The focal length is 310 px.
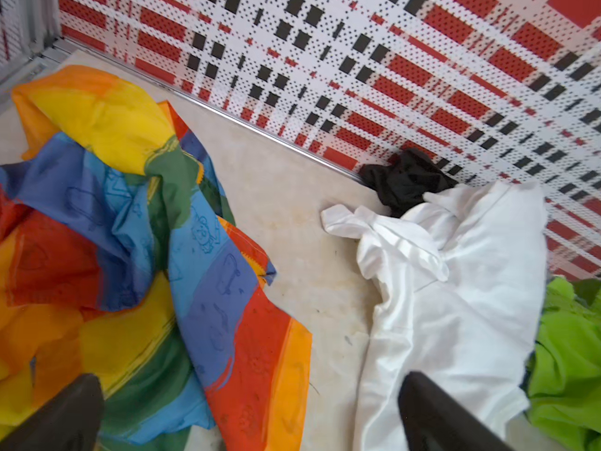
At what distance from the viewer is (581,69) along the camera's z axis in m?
0.494

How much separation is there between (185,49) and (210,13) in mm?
68

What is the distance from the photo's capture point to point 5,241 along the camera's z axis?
158 millimetres

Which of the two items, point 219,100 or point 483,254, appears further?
point 219,100

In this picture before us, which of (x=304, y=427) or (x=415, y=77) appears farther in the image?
(x=415, y=77)

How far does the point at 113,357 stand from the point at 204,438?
11.0 centimetres

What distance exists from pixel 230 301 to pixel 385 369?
188mm

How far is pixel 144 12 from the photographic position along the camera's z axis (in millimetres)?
414

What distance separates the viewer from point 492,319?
409 millimetres

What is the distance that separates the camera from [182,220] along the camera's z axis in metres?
0.198

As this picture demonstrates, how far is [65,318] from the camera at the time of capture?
17.4 cm

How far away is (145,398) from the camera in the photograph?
7.92 inches

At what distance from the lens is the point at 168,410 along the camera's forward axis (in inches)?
8.09

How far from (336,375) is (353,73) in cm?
40.4

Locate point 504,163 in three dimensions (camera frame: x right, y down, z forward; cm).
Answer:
(35.8, -10.6, 62.3)

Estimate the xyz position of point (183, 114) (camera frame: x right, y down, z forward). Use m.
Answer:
(-0.178, -0.157, 0.440)

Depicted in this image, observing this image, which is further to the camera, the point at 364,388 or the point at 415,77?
the point at 415,77

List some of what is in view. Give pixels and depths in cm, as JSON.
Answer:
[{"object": "cloth", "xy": [97, 276], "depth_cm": 19.8}]
